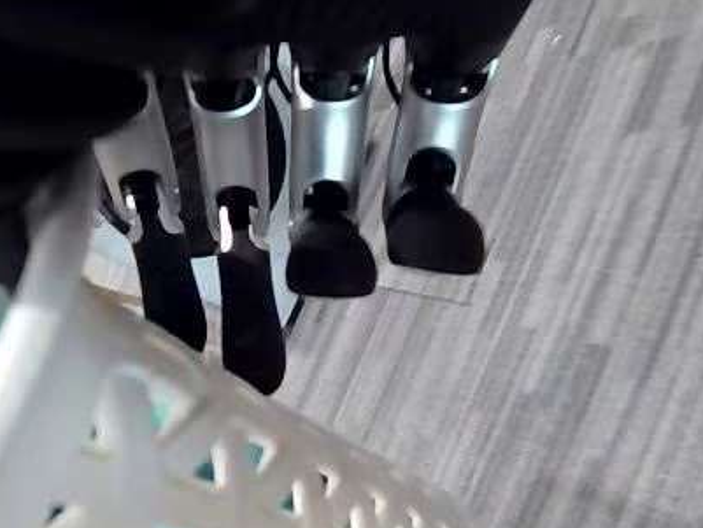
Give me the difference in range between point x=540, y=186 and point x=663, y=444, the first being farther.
28.8 cm

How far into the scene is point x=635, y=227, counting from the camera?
78.9 cm

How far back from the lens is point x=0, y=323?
6.9 cm

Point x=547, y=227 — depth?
86.9 cm

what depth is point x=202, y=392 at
8.5 cm

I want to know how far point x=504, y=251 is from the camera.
89.4 cm

